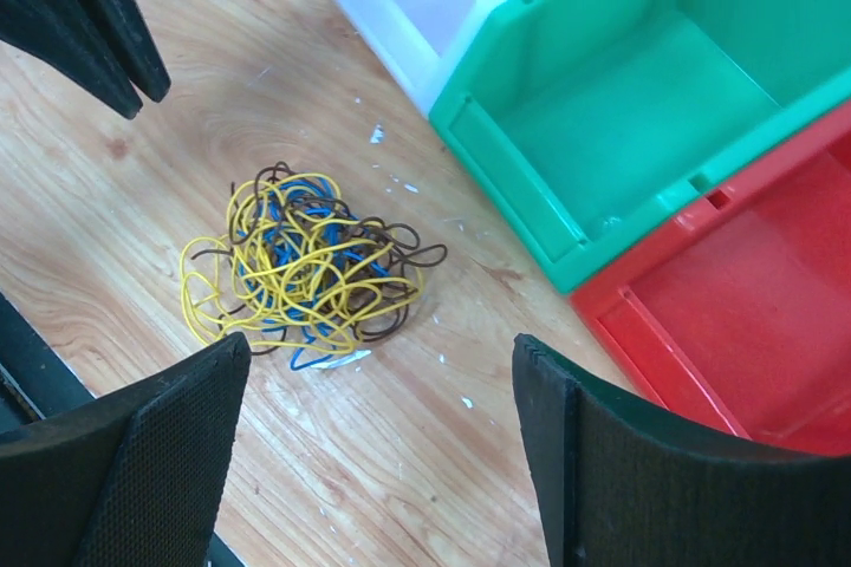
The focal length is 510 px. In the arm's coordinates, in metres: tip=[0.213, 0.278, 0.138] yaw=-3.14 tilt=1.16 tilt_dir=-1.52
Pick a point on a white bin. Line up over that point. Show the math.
White bin: pixel (439, 26)
Going straight down, the gripper lands at: (418, 385)
Offset right in the image ≈ 0.016 m
Offset up in the image ≈ 0.224 m
Image right, in the arm's axes = (cos(yaw), sin(yaw)) = (cos(-3.14), sin(-3.14)) = (-1.000, -0.002)
Image up, in the arm's axes = (-sin(yaw), cos(yaw)) = (0.002, -1.000)
Move = offset right * image right + offset up * image up = 0.016 * (-1.000, -0.002) + 0.224 * (0.002, -1.000) = (-0.016, -0.224) m
New position = tip + move = (0.213, 0.278) + (-0.016, -0.224) = (0.197, 0.054) m
Distance to move = sqrt((-0.016)^2 + (-0.224)^2) = 0.225 m
Already lined up (within 0.02 m)? 0.225 >= 0.02, so no
